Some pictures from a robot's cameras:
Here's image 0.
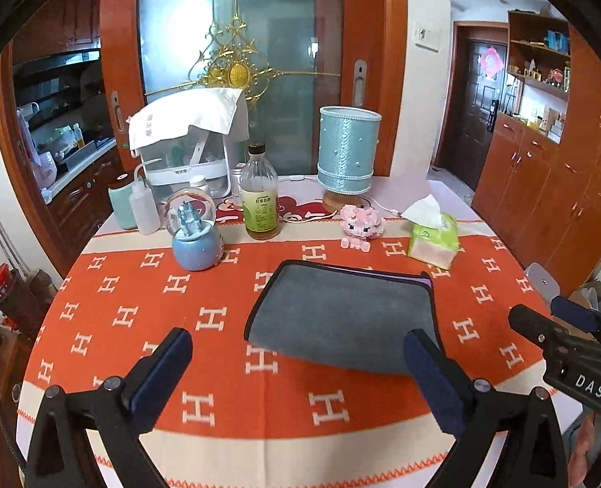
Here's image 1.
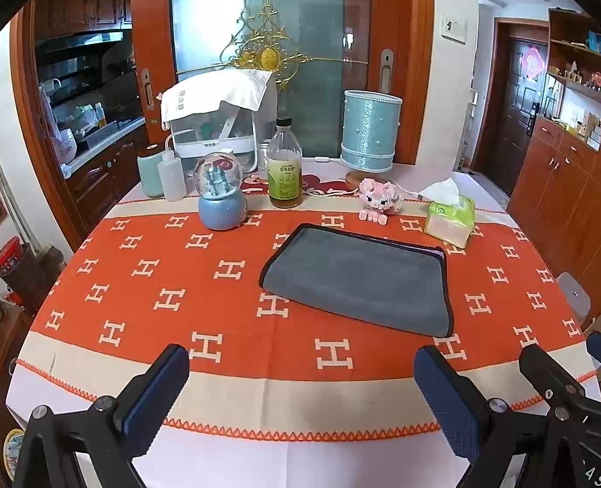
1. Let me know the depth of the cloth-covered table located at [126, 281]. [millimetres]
421
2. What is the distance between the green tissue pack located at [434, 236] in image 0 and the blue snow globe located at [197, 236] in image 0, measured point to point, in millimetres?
446
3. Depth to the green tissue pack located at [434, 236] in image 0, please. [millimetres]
449
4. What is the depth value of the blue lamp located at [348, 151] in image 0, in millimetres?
497
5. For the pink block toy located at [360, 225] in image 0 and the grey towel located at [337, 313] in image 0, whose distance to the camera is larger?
pink block toy
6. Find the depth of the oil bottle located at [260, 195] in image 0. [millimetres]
453
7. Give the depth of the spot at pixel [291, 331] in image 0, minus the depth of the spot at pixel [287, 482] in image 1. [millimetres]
142
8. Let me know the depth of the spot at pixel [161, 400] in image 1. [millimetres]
78
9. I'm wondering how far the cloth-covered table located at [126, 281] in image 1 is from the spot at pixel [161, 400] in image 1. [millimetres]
439
